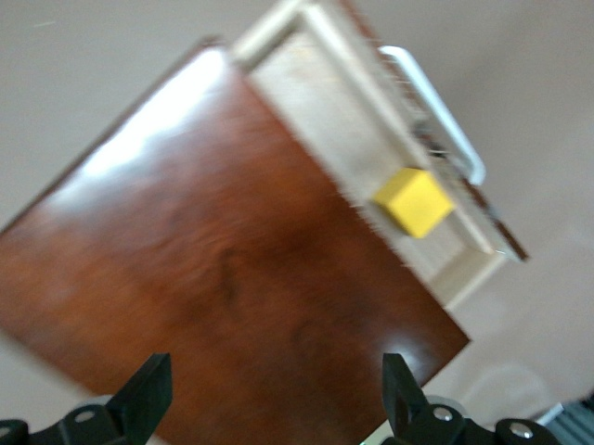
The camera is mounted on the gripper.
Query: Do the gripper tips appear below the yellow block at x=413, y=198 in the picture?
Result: Yes.
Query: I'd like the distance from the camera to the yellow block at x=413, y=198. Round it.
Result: Estimated at 14 inches.
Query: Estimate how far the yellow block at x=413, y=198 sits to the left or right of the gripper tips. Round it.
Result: My estimate is 5 inches right.
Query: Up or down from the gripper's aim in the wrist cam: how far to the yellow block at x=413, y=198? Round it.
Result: 3 inches up in the tool frame.
